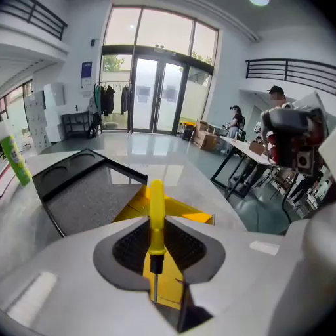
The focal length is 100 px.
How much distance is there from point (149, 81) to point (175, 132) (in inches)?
75.22

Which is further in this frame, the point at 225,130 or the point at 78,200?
the point at 225,130

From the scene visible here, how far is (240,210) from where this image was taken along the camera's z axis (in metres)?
1.286

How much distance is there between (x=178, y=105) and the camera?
3.023 metres

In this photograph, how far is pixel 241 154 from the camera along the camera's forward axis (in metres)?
3.593

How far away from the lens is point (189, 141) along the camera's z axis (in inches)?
130.16

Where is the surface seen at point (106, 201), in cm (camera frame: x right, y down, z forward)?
(-12.3, 7.0, 17.1)

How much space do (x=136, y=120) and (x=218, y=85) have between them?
3035mm

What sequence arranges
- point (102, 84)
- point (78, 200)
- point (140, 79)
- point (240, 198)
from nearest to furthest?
point (78, 200) → point (240, 198) → point (102, 84) → point (140, 79)

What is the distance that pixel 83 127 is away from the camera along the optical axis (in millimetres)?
2224

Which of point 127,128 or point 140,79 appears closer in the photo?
point 140,79

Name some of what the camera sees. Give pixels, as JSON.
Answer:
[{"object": "screwdriver", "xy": [157, 212]}]

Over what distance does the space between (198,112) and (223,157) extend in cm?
184.7

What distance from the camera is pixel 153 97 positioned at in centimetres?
272.0

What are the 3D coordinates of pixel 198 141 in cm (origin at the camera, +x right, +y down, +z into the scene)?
(99.0, -85.1, 310.5)

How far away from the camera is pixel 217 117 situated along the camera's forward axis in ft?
10.646

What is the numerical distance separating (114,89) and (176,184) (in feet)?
10.992

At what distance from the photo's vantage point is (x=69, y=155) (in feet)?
1.132
